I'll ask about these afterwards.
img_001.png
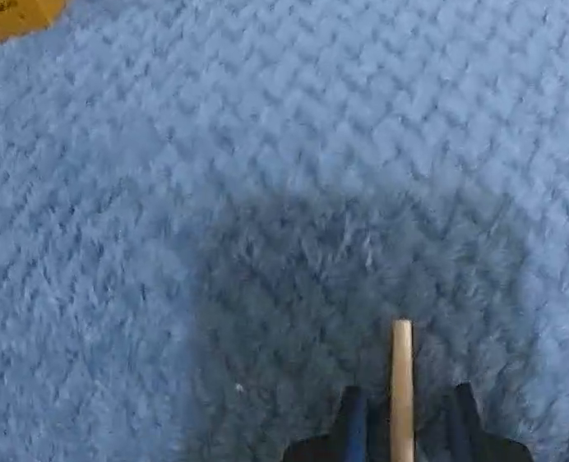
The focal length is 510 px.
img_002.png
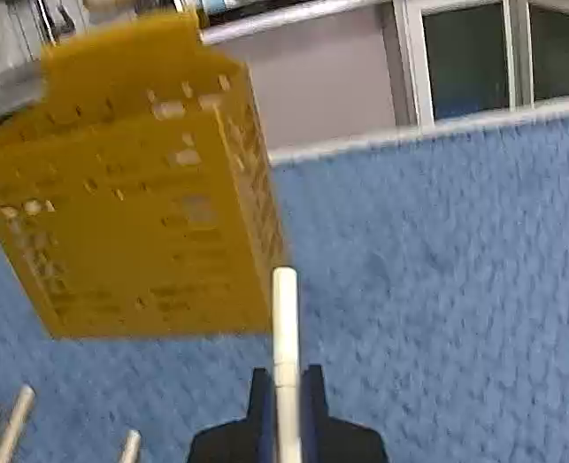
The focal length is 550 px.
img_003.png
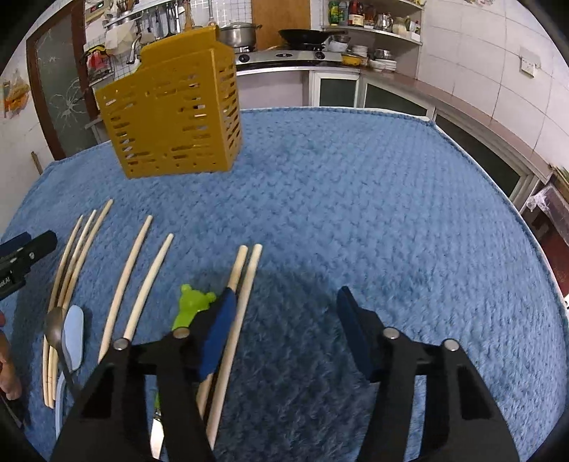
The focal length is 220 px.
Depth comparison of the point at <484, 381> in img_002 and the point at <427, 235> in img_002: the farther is the point at <427, 235> in img_002.
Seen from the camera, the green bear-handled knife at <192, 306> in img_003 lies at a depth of 0.116 metres.
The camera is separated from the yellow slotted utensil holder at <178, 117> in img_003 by 0.172 metres.
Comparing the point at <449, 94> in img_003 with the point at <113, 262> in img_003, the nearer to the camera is the point at <113, 262> in img_003.
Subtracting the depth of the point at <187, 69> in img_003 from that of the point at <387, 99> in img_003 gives 0.747 metres.
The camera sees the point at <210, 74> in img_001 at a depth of 0.186 metres.
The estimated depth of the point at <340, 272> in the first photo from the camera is 0.139 metres.
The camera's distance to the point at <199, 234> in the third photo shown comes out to 0.164 metres.
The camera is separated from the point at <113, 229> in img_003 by 0.169 metres.
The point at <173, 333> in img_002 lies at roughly 0.303 metres from the camera.
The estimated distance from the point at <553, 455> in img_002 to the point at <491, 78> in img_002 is 1.278 metres.
